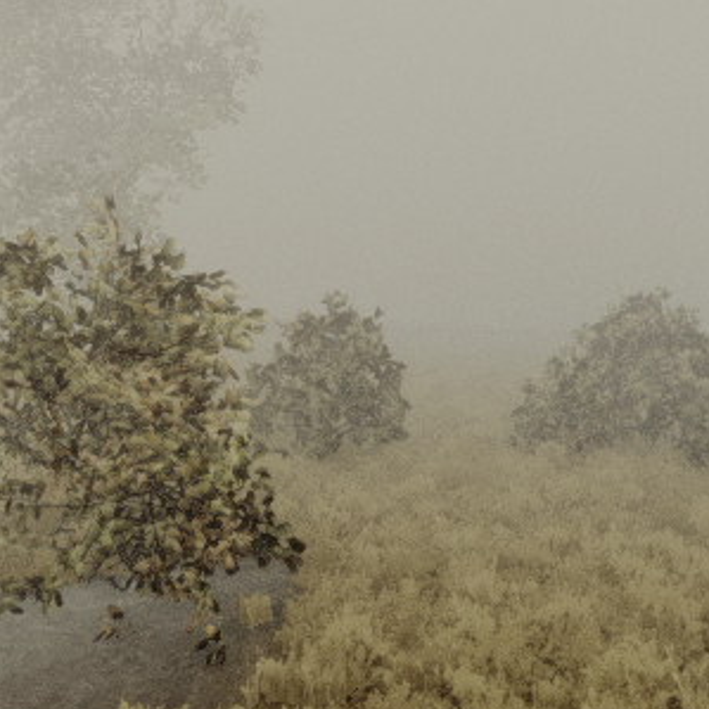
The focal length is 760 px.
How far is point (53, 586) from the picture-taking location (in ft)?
18.9

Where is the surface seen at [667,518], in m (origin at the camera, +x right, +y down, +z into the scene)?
(4.74, 2.49, 10.93)

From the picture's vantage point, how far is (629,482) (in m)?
11.9

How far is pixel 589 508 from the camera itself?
10.3 meters

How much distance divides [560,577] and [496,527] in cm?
146

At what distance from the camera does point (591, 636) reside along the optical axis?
622 centimetres

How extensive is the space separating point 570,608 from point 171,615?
390 cm

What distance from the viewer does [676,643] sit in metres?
6.84

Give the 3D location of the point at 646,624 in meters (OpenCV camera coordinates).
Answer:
(2.78, 2.58, 6.83)

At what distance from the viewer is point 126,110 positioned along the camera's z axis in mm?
20059

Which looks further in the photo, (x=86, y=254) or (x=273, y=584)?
(x=273, y=584)

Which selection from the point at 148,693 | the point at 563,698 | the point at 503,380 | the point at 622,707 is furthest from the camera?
the point at 503,380

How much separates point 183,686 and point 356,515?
4.11 meters

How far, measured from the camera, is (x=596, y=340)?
17247 mm

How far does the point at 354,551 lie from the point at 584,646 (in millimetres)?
2925

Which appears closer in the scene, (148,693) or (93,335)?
(148,693)

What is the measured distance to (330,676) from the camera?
5841mm

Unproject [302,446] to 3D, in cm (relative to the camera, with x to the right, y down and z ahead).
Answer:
(-90, 176, 1400)

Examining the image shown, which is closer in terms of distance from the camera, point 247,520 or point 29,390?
point 29,390

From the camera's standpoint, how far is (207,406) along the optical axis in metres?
6.73

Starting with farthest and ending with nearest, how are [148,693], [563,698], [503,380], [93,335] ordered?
[503,380] > [93,335] > [148,693] > [563,698]

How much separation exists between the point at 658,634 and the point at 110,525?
17.6ft

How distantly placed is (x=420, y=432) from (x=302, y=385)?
359cm
